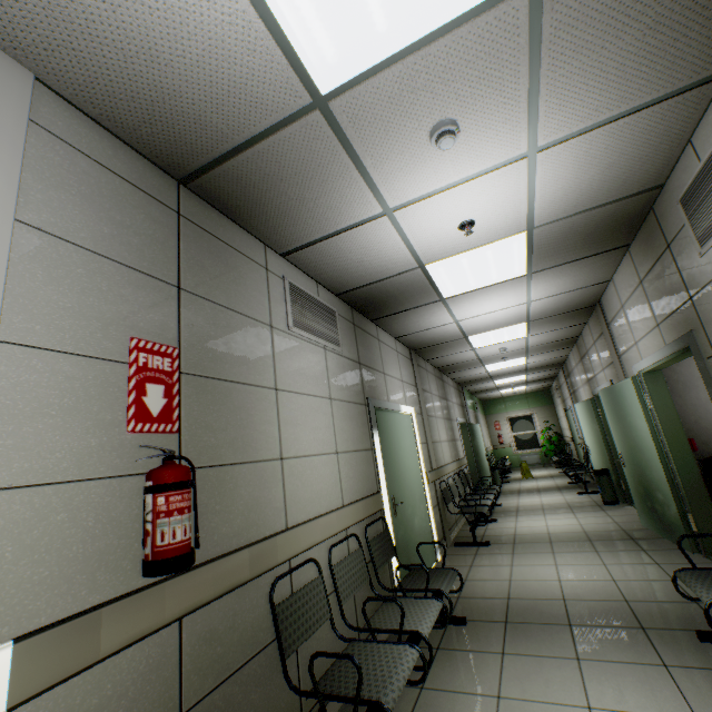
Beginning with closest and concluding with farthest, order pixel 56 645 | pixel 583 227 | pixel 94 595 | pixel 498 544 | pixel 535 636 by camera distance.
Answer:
pixel 56 645
pixel 94 595
pixel 535 636
pixel 583 227
pixel 498 544

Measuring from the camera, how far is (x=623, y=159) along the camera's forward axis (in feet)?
8.16

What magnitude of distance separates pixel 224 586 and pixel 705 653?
3.16 metres

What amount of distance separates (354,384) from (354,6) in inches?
117

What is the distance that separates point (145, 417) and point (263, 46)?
67.1 inches

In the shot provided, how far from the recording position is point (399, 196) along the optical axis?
254 centimetres

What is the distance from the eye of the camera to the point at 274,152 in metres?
2.04

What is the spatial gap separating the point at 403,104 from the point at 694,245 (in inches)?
96.5

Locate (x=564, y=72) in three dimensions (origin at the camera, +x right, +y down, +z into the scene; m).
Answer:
(1.07, -1.45, 1.82)

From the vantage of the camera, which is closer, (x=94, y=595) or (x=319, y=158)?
(x=94, y=595)

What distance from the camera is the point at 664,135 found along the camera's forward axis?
2320 millimetres

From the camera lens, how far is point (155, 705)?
1386 mm

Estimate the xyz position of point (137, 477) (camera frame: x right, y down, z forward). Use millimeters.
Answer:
(-940, 524, 1530)

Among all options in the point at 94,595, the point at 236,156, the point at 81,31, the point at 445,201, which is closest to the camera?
the point at 94,595

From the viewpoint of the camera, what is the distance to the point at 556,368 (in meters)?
10.9

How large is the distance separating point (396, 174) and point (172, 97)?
4.27 feet

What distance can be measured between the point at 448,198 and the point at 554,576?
13.5 ft

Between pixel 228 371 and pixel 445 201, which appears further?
pixel 445 201

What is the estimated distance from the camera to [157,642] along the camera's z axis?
1447 mm

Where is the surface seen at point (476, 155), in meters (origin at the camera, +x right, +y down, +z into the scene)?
(0.77, -1.28, 2.27)

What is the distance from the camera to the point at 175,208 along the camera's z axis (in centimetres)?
209

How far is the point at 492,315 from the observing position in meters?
5.29

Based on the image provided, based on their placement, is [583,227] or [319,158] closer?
[319,158]
